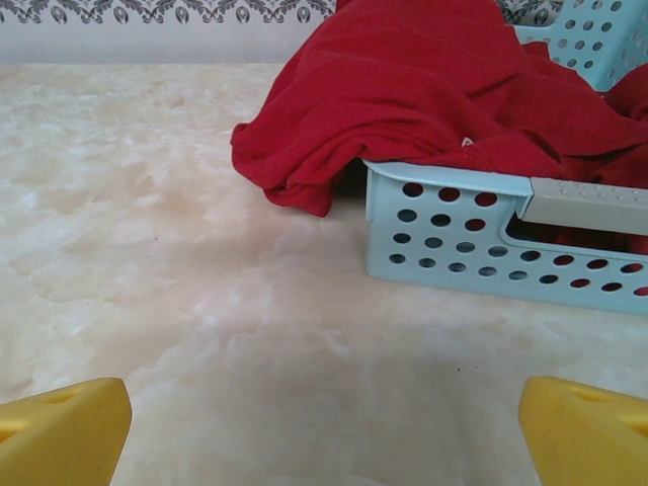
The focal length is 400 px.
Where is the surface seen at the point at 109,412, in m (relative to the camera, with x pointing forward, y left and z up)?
(0.085, 0.046, -0.036)

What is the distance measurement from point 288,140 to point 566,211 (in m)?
0.125

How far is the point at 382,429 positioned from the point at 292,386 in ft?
0.142

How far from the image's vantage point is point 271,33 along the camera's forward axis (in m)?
0.401

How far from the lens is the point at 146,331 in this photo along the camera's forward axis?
197 mm

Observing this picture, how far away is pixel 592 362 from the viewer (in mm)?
187

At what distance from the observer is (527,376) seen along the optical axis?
18.3 cm

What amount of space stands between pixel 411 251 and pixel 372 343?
4.9cm

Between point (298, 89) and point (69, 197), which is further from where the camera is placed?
point (69, 197)

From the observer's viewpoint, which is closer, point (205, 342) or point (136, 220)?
point (205, 342)

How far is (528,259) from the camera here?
0.186 metres

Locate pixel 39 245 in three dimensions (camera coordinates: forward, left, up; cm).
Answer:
(23.5, 16.9, 0.1)

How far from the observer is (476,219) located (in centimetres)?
17.1

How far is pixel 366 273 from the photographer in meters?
0.223

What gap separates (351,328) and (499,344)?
73 millimetres

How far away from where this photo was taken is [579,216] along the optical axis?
0.459 ft

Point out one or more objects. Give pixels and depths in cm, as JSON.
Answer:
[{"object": "inside-out t-shirt", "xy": [405, 91], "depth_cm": 16.5}]
